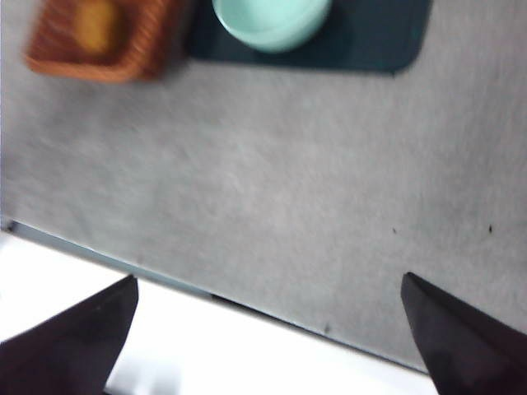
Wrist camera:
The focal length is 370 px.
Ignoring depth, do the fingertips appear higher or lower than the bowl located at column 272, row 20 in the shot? Lower
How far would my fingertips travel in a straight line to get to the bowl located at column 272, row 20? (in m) Approximately 0.360 meters
